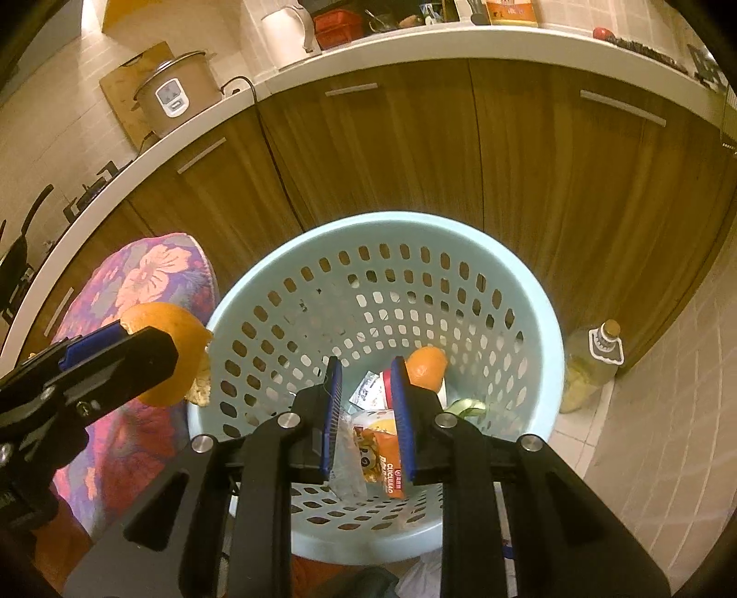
pixel (x=570, y=207) z distance from camera: 0.391 m
pixel (x=322, y=362) z-depth: 0.352 m
pixel (x=339, y=188) camera distance: 0.768 m
pixel (x=568, y=434) behind pixel (x=199, y=129) (depth): 0.096 m
camera range to pixel (x=272, y=428): 0.074 m
pixel (x=266, y=336) depth estimate: 0.274 m
dist pixel (x=570, y=207) to pixel (x=266, y=336): 0.517 m
